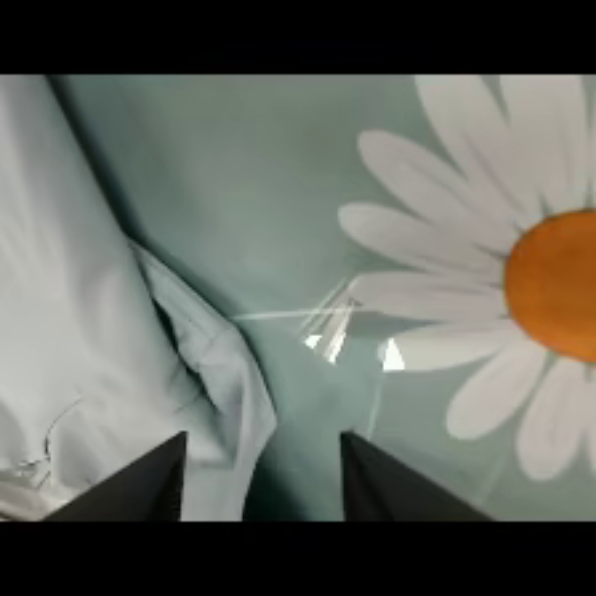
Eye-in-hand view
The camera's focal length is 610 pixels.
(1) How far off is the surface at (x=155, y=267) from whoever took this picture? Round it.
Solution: Somewhere near 0.22 m.
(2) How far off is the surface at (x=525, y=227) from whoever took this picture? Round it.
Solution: Somewhere near 0.14 m.
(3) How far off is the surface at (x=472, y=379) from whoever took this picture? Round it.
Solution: Somewhere near 0.17 m.
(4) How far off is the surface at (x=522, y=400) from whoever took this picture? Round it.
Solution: Somewhere near 0.17 m.
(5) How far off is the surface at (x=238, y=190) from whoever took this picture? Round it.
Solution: Somewhere near 0.18 m.
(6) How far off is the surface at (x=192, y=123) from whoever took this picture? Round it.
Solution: Somewhere near 0.18 m.
